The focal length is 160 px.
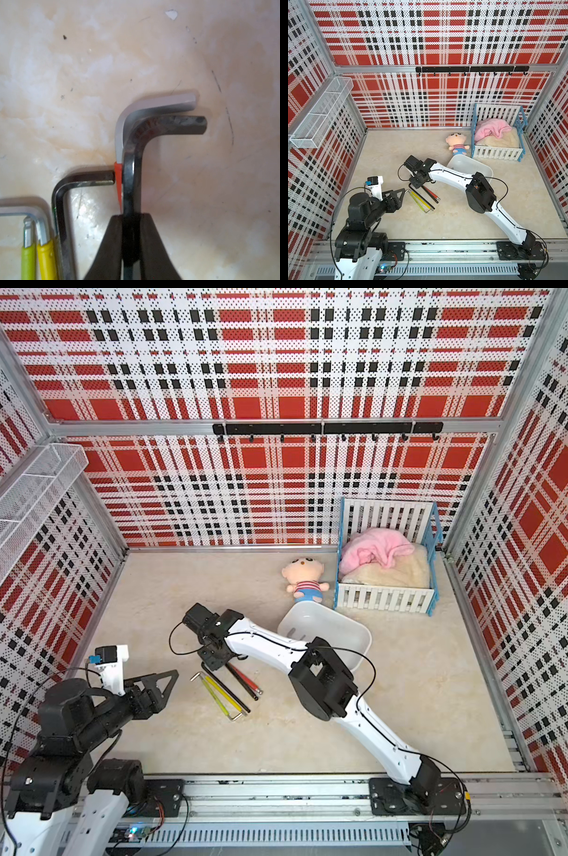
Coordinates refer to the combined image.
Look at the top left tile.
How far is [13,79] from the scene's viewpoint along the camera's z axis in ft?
0.314

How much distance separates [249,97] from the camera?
0.356ft

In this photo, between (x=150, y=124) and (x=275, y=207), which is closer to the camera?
(x=150, y=124)

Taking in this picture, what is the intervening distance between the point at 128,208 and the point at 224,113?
83 millimetres

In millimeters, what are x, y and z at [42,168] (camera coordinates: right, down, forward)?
(-67, 18, 102)

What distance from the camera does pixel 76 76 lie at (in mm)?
99

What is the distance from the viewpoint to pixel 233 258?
11.7cm

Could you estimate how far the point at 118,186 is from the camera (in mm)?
98

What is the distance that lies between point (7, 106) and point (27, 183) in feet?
0.163

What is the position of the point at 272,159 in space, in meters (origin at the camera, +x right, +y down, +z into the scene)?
(0.088, 0.012, 0.113)

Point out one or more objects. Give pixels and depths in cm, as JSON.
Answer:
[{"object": "dark bare-steel L-shaped hex key", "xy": [177, 125], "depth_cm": 8.9}]

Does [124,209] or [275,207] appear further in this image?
[275,207]

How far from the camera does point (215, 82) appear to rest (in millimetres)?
106

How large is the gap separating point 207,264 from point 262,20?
0.156 meters

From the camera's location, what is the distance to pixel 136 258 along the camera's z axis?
80 millimetres

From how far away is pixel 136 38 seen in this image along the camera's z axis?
0.100m

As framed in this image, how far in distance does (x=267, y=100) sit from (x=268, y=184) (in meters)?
0.053
